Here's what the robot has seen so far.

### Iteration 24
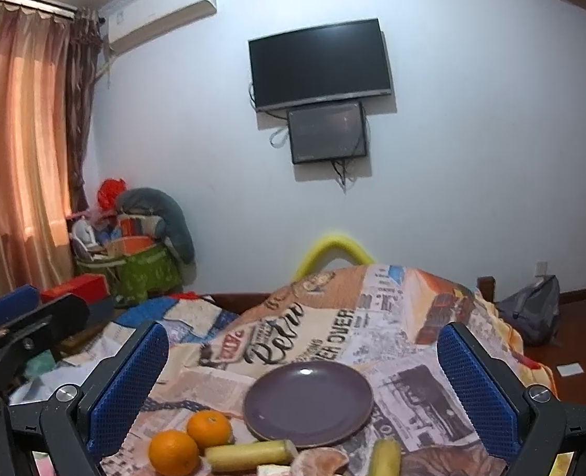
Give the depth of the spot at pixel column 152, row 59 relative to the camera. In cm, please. Close to 179 centimeters.
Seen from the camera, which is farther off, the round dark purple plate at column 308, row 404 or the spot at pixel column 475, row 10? The spot at pixel column 475, row 10 is further away.
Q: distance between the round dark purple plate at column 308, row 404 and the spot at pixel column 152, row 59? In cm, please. Looks like 222 centimeters.

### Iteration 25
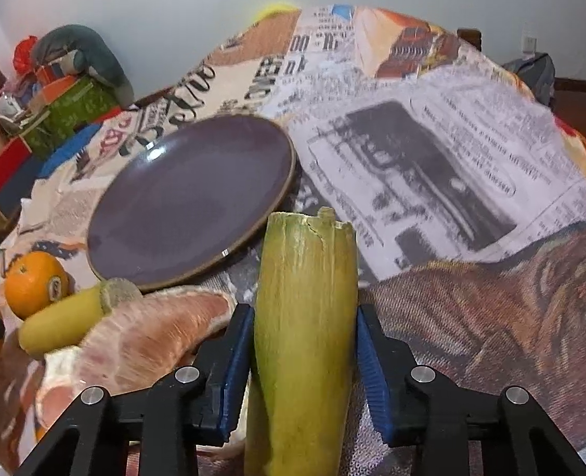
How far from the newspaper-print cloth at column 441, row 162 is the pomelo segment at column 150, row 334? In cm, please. approx 22 centimeters
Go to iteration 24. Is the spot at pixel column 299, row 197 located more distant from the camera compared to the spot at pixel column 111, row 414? yes

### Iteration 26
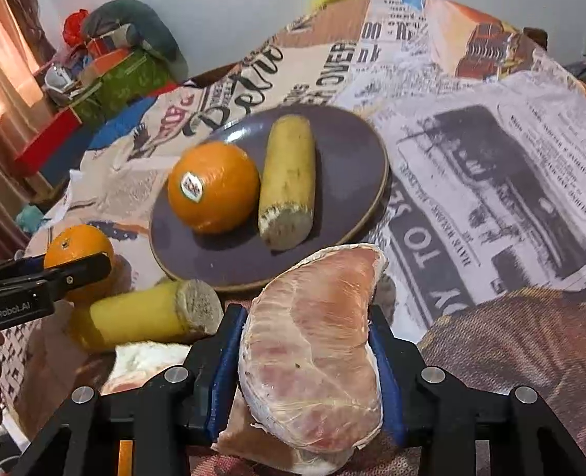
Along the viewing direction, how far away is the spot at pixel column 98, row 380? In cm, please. It's about 17 centimeters away.
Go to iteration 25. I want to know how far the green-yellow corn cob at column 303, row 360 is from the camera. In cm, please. That's 10 centimeters.
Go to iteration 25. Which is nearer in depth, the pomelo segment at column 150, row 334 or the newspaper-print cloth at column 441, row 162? That would be the pomelo segment.
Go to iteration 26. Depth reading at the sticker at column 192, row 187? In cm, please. Looks like 20 centimeters.
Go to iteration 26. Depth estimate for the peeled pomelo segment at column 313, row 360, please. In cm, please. 9 centimeters from the camera.
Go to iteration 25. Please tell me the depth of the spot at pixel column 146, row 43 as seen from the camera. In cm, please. Somewhere near 130 centimeters.
